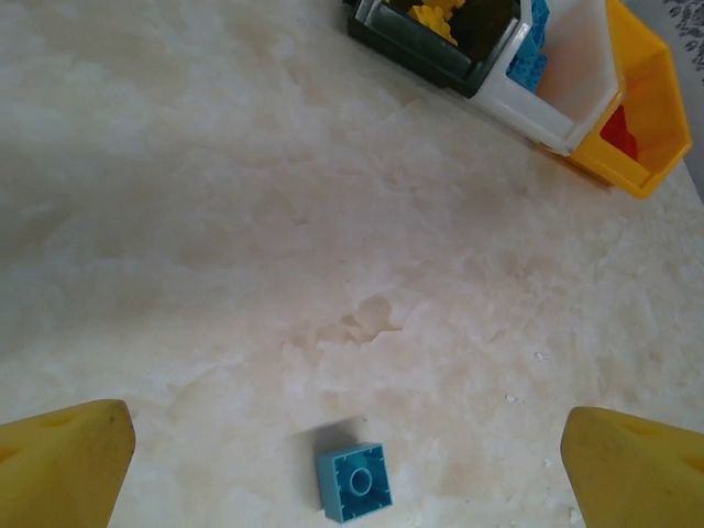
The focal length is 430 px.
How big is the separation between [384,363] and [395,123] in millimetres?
190

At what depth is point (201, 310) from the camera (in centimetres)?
23.1

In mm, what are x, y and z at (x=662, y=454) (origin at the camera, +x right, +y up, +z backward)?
(51, -30, -69)

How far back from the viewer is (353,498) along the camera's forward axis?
0.224m

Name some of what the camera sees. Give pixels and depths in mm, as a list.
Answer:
- blue lego (355, 482): 227 mm

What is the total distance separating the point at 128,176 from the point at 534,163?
362 mm

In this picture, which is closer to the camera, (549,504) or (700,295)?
(549,504)

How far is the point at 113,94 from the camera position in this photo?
0.797ft

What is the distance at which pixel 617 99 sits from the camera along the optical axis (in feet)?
1.252

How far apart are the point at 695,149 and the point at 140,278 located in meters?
0.785

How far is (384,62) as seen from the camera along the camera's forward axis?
0.361 meters

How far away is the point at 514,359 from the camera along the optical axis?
0.333m

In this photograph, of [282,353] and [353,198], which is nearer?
[282,353]

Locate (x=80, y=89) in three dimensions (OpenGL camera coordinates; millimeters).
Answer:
(-145, 98, -235)

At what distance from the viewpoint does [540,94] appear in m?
0.451

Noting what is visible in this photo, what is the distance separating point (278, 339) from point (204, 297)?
4.8 centimetres

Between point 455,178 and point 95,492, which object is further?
point 455,178

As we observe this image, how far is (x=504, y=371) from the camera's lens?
0.324m
